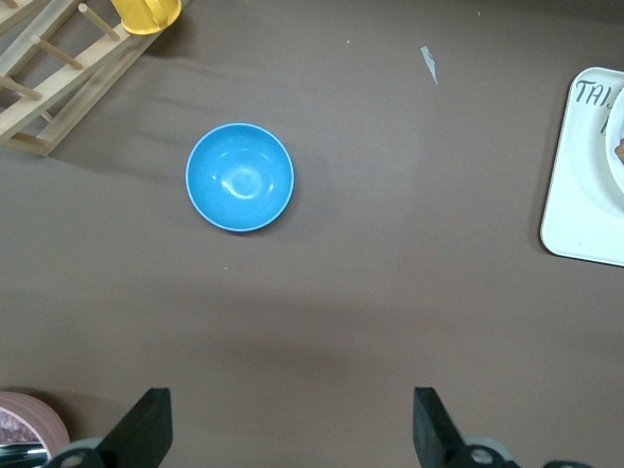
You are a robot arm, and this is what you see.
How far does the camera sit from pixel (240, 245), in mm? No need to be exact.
575

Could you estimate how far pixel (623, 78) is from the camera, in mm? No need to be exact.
571

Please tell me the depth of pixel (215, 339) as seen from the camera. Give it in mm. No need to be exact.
580

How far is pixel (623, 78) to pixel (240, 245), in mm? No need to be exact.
589

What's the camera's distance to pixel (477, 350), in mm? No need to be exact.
587

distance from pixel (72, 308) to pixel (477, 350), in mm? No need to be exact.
578

